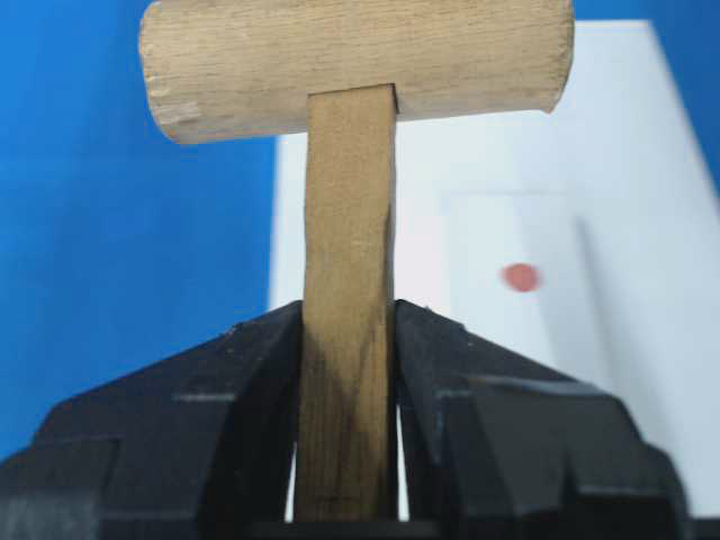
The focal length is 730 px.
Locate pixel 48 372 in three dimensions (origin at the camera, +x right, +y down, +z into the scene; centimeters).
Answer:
(-13.4, 4.0, 31.9)

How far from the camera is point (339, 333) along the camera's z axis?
0.14 metres

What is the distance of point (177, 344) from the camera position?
0.33 meters

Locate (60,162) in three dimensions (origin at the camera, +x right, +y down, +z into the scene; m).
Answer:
(-0.158, -0.063, 0.390)

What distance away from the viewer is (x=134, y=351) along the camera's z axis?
0.33 meters

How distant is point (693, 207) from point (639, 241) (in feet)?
0.13

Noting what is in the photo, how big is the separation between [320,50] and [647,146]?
0.29 meters

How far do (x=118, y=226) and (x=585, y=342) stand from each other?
229mm

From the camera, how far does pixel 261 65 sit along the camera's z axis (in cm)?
15.3

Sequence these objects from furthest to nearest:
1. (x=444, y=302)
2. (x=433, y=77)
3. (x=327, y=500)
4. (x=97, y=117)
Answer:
(x=97, y=117)
(x=444, y=302)
(x=433, y=77)
(x=327, y=500)

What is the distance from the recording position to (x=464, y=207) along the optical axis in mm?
357

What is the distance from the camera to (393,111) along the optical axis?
0.15 meters

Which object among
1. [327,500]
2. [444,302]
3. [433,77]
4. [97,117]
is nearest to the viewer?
[327,500]

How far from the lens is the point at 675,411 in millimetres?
304

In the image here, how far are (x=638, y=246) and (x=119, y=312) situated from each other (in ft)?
0.81

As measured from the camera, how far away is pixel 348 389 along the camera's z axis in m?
0.13

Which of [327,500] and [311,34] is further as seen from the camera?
[311,34]

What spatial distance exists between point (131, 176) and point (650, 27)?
321mm

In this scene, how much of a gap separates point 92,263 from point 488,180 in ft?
0.66

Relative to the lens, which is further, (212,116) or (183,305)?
(183,305)

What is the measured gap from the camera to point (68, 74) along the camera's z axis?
43.0 cm

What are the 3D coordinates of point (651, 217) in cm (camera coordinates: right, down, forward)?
(14.7, -3.1, 36.3)
